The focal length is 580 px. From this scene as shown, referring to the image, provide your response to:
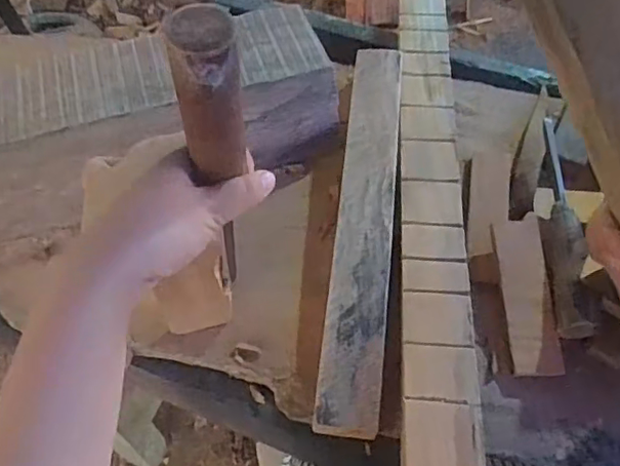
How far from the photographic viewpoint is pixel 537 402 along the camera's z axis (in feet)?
1.567

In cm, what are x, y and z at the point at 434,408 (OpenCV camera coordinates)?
(9.2, 13.0, 43.3)

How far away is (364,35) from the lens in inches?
29.15

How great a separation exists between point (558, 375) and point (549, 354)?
0.018 metres

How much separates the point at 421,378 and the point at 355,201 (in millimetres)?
178

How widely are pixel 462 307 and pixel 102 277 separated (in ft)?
0.999

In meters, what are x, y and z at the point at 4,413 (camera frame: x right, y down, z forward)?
(-0.140, 0.082, 0.266)

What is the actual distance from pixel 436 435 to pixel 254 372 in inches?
6.21

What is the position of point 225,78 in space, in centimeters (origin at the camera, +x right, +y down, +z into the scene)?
(-3.9, -7.2, 26.9)

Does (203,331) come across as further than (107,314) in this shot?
Yes

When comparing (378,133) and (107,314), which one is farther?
(378,133)

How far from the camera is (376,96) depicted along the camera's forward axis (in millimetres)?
612

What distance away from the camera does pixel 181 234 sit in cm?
31.6

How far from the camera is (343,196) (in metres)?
0.552

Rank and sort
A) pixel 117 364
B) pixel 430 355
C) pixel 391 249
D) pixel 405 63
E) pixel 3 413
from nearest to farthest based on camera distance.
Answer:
pixel 3 413
pixel 117 364
pixel 430 355
pixel 391 249
pixel 405 63

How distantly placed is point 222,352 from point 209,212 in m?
0.210

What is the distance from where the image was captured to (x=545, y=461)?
0.453 m

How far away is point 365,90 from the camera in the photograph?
2.030 feet

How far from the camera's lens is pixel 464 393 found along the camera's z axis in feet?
1.444

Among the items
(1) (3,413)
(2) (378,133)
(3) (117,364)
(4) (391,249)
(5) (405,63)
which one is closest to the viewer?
(1) (3,413)

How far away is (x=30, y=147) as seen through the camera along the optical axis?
0.521 meters

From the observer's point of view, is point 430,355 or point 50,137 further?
point 50,137

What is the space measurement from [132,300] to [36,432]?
7.4cm
